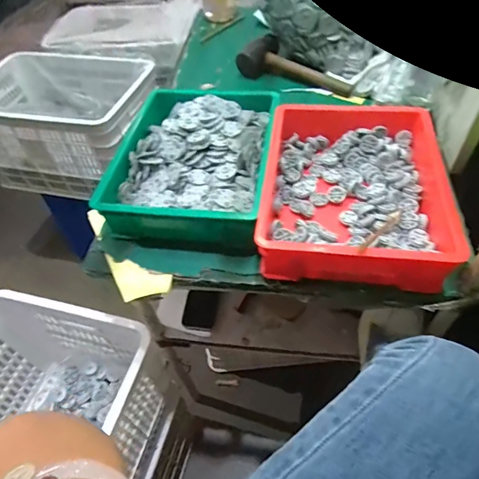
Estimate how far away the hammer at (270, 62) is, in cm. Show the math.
Edges: (236, 64), (352, 87)
True size parallel to the image plane ≈ 31.4 cm
Size in the image = sqrt((352 - 236)^2 + (87 - 64)^2) = 118 px
Focal length ≈ 380 px
Distance = focal length * true size / size in the image = 380 * 31.4 / 118 = 101.1 cm
